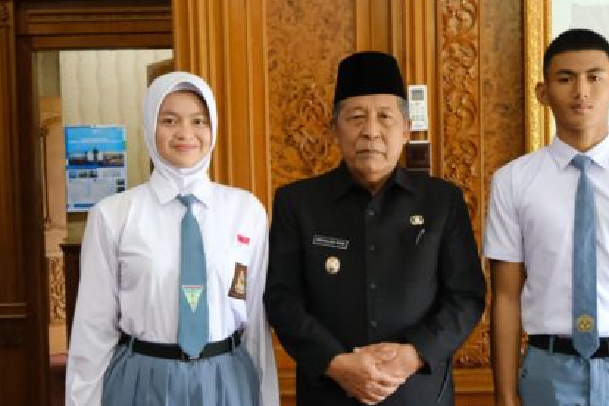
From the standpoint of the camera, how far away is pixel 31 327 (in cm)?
542

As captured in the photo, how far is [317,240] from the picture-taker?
2.11m

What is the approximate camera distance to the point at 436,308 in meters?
2.10

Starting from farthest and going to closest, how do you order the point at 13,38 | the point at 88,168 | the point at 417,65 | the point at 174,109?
the point at 88,168 → the point at 13,38 → the point at 417,65 → the point at 174,109

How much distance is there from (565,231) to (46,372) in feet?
13.3

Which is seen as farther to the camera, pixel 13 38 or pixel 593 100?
pixel 13 38

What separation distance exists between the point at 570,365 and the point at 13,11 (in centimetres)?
416

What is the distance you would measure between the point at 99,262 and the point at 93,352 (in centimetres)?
20

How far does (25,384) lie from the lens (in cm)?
542

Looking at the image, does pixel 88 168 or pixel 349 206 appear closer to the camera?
pixel 349 206

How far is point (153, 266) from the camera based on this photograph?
2035mm

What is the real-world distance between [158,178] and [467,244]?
70 cm

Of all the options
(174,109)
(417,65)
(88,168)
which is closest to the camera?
(174,109)

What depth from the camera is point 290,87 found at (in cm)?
309

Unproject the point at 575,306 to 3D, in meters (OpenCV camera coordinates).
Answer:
(0.61, 0.23, 2.08)

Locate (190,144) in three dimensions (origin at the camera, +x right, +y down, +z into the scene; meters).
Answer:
(-0.25, -0.12, 2.08)

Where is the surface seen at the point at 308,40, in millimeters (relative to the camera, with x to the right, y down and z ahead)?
(14, -522, 3089)

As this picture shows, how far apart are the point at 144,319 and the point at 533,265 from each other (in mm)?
886

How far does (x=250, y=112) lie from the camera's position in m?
3.09

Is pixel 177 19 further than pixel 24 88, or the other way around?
pixel 24 88

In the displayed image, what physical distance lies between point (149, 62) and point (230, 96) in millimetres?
5529

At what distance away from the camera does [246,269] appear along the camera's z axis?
211cm

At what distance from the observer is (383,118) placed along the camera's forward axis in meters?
2.07
